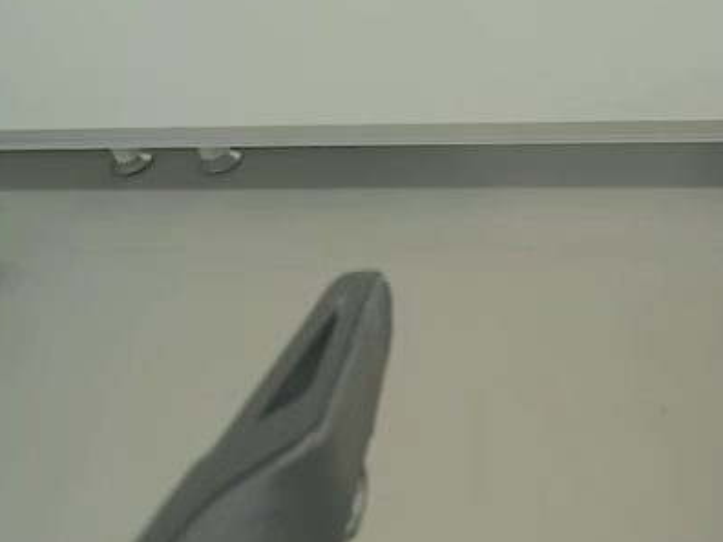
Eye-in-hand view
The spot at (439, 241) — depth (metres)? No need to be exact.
0.73 metres or so.
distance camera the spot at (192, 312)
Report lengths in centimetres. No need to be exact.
Its depth is about 73 centimetres.
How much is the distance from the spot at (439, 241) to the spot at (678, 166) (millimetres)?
The distance is about 215 millimetres.
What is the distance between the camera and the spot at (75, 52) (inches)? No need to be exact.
It's about 30 inches away.
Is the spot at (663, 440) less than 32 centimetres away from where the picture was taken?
Nope.
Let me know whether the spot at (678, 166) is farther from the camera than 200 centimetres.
Nope.
